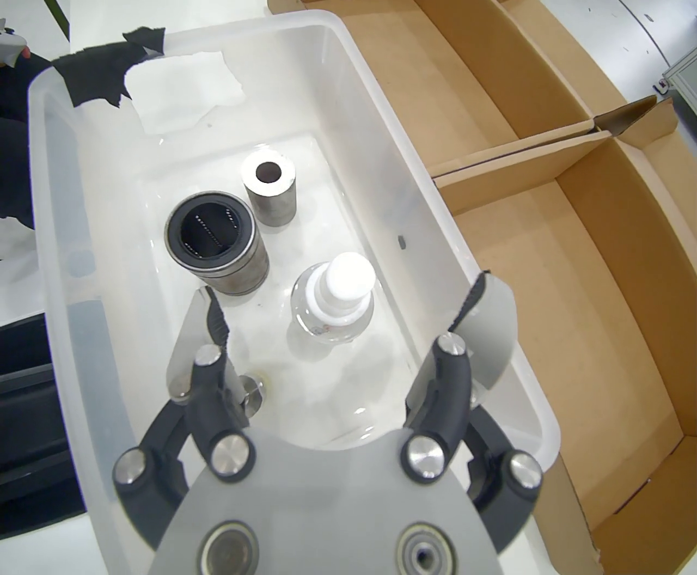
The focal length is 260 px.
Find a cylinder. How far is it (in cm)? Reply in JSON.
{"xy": [211, 232], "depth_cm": 17.6}
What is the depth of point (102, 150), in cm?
18.9
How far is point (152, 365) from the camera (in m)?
0.187
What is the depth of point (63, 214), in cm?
13.1
